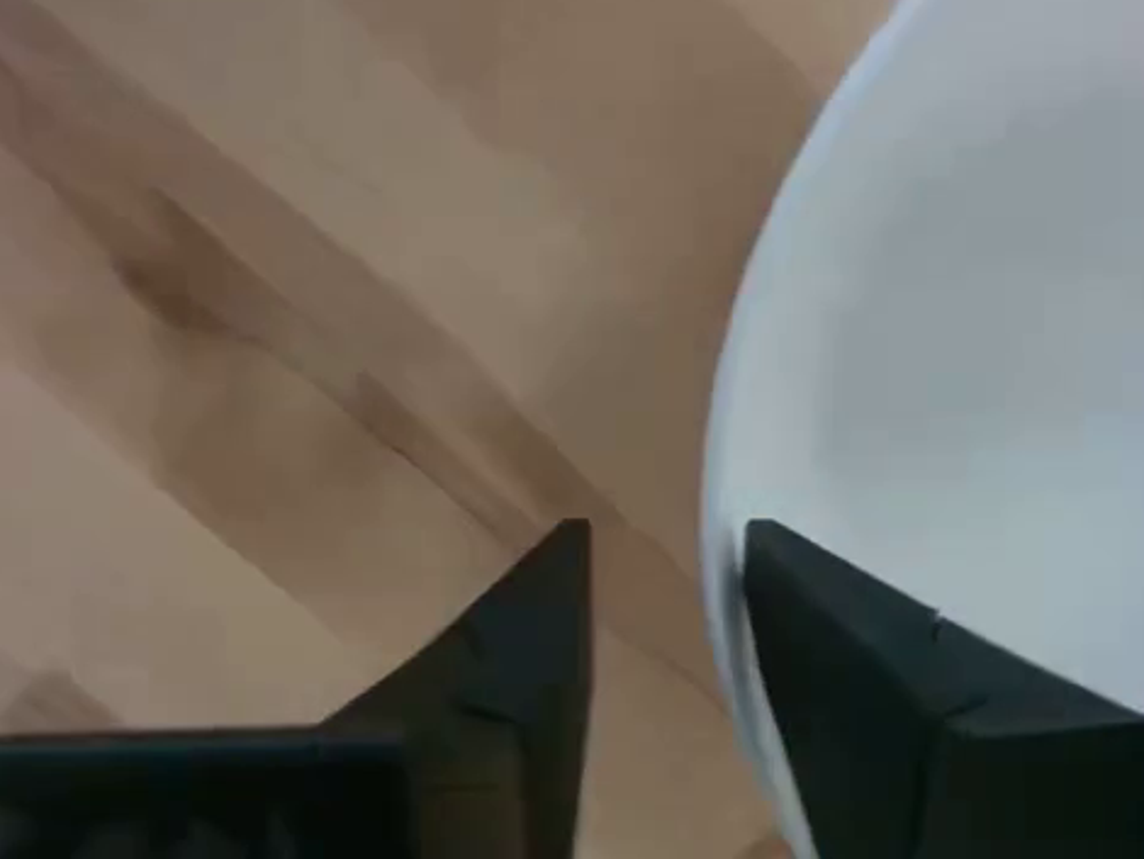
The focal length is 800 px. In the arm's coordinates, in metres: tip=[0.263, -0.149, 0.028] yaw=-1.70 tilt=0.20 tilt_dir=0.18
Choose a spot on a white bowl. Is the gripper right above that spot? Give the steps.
White bowl: pixel (1057, 349)
Spot straight below the gripper: (683, 482)
Error right in the picture ≈ 0.063 m
Error up in the picture ≈ 0.026 m
Picture right, in the arm's axes = (cos(yaw), sin(yaw)) = (cos(-1.70), sin(-1.70)) = (-0.129, -0.992)
Picture up, in the arm's axes = (-sin(yaw), cos(yaw)) = (0.992, -0.129)
Move = error right · picture right + error up · picture up = 0.063 · (-0.129, -0.992) + 0.026 · (0.992, -0.129) = (0.018, -0.066) m
Goal = tip + move = (0.263, -0.149) + (0.018, -0.066) = (0.281, -0.215) m
Length of the move = √(0.018² + (-0.066)²) = 0.068 m
Lined up (within 0.02 m)? 0.068 ≥ 0.02, so no
